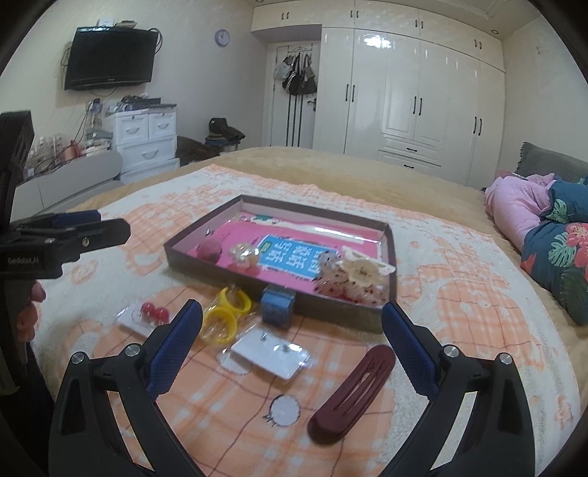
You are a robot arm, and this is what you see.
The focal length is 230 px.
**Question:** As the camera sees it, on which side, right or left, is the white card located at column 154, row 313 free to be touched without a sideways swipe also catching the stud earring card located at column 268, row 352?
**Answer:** left

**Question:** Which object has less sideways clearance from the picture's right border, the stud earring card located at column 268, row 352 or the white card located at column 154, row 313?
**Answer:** the stud earring card

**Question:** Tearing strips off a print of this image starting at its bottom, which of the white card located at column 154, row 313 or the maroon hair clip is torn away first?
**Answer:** the maroon hair clip

